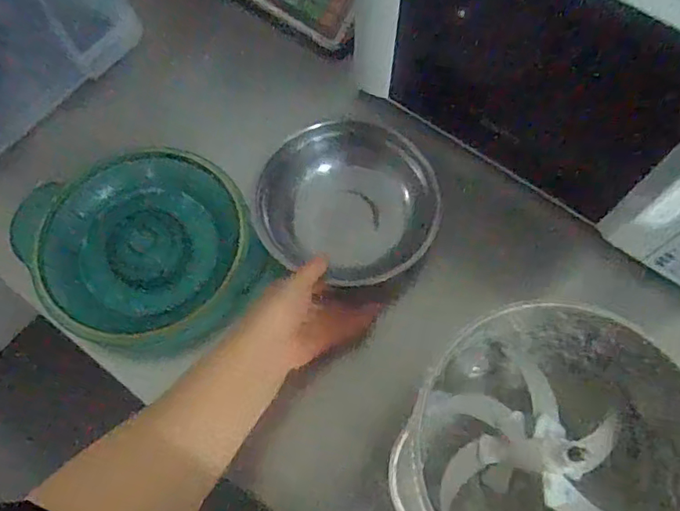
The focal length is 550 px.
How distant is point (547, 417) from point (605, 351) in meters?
0.07

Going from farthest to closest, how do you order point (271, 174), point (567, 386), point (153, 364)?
point (271, 174) > point (153, 364) > point (567, 386)

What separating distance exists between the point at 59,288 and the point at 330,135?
288mm

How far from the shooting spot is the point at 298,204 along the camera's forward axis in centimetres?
54.5

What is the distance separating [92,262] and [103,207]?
0.199ft

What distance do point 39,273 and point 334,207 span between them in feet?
0.93

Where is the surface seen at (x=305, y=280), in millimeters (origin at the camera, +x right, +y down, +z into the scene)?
(-28, 21, 449)

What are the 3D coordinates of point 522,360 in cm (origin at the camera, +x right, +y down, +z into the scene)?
(15.3, 8.8, 46.0)

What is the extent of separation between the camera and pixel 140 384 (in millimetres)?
475

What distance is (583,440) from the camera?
16.59 inches

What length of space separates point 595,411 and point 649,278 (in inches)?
6.59

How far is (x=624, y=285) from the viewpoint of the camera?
537 millimetres

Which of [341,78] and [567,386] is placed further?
[341,78]

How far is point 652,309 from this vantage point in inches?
21.26

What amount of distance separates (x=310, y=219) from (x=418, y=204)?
109 millimetres

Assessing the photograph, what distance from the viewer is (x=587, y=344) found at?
43.4cm

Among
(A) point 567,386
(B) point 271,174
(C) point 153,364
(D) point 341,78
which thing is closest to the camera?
(A) point 567,386

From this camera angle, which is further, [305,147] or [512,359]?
[305,147]

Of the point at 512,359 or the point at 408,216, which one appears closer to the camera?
the point at 512,359

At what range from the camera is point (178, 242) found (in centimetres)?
53.9

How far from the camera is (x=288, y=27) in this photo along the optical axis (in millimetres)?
635

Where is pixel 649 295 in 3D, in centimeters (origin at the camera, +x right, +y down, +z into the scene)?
(30.1, 3.8, 53.0)

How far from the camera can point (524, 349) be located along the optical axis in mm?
460
